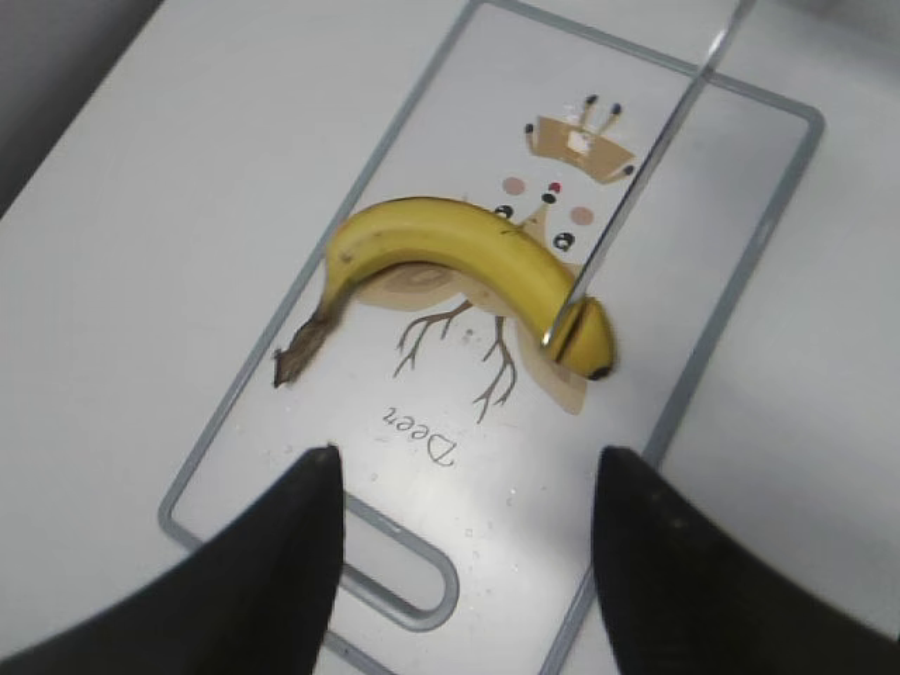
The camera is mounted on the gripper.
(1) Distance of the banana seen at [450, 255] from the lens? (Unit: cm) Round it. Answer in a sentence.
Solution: The camera is 36 cm from the banana seen at [450, 255].
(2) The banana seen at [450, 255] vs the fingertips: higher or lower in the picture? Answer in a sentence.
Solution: The banana seen at [450, 255] is higher in the picture.
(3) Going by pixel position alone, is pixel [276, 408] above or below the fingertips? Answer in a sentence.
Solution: In the picture, pixel [276, 408] is above the fingertips.
